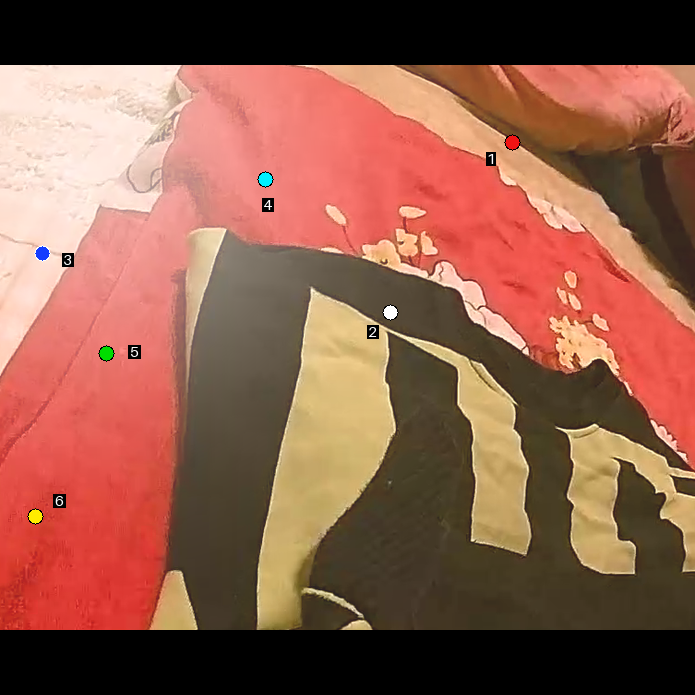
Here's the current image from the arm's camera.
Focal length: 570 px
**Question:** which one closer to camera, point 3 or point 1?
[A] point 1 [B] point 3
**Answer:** B

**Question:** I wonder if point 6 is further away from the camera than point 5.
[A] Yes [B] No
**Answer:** B

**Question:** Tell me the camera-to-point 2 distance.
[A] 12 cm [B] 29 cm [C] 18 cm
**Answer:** B

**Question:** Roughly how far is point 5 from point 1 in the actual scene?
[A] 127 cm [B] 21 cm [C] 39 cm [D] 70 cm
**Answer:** D

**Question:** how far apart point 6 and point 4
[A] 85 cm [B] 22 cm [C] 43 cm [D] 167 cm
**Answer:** B

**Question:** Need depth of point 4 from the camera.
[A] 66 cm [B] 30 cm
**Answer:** B

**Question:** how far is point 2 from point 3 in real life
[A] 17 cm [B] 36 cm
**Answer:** A

